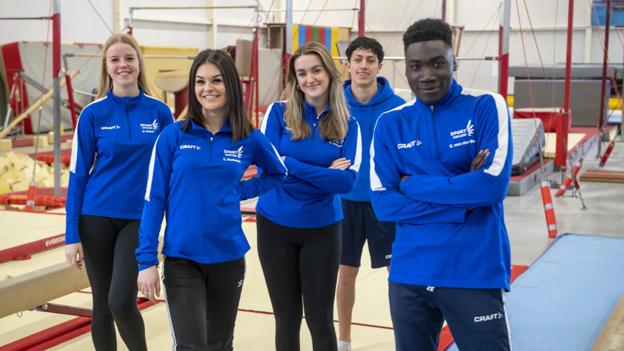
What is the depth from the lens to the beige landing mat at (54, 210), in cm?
621.9
